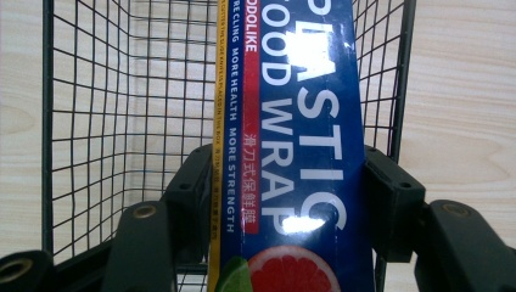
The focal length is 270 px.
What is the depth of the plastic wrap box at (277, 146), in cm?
8.3
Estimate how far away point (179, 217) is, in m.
0.071
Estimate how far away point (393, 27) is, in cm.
18.4
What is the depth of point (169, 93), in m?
0.182
